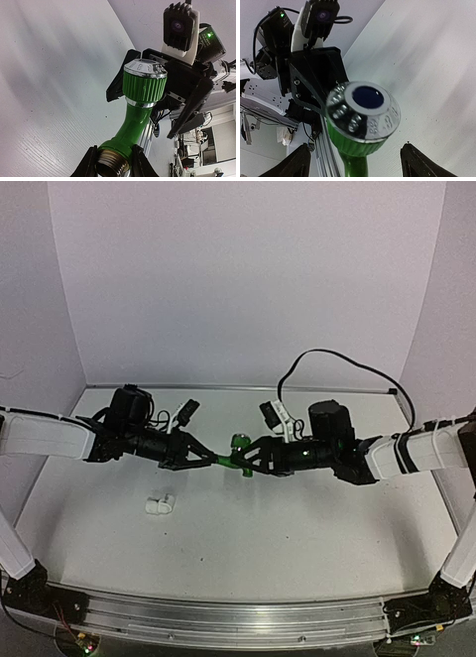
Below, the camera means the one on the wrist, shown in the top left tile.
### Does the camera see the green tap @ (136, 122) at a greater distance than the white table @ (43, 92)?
no

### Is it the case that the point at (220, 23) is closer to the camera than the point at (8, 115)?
no

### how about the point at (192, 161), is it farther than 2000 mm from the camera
yes

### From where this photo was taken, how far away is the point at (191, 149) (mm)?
It's about 2992 mm away.

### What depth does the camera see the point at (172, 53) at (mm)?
It's about 169 mm away.

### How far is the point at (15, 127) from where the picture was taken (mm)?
147 mm, roughly.

